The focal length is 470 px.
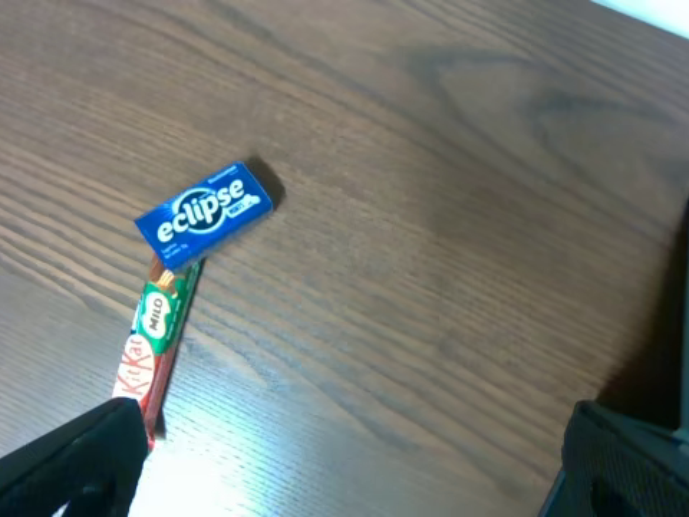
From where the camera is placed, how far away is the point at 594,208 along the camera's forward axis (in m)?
0.32

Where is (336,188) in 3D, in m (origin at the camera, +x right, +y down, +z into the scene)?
(-0.005, -0.049, 0.326)

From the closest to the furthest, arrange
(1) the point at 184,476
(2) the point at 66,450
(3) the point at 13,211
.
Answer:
(2) the point at 66,450
(1) the point at 184,476
(3) the point at 13,211

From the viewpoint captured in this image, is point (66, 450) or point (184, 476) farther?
point (184, 476)

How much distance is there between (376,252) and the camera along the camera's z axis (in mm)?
320

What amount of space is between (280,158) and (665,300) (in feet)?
0.93

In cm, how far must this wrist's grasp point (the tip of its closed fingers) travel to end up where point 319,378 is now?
21.9

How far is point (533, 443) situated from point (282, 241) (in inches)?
8.41

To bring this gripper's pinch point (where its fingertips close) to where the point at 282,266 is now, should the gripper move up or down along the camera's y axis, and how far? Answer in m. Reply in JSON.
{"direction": "up", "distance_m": 0.028}

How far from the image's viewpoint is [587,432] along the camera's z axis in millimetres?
85

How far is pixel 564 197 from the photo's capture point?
32.4cm

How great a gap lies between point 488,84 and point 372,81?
0.277 feet

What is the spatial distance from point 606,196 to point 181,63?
0.32 m

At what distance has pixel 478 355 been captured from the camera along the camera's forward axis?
0.31 meters

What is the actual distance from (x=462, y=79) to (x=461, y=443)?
9.96 inches

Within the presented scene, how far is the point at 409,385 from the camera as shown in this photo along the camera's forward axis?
308mm

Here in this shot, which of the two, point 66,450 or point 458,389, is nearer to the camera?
point 66,450

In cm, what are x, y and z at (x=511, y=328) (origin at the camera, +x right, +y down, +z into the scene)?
(11.3, 4.7, 31.2)

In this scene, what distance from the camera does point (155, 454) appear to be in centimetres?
30.4

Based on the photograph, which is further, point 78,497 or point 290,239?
point 290,239

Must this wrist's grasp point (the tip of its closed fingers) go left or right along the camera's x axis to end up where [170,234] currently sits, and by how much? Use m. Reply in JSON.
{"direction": "left", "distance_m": 0.106}

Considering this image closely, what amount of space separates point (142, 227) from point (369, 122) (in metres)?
0.17

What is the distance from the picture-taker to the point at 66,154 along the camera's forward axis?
0.33m

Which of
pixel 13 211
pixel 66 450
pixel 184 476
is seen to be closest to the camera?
pixel 66 450

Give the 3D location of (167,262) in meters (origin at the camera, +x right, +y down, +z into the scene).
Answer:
(-0.106, 0.002, 0.281)

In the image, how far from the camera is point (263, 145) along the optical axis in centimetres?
33.1

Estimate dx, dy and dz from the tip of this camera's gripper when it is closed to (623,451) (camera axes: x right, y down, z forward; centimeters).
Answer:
(4.5, -0.2, -2.1)
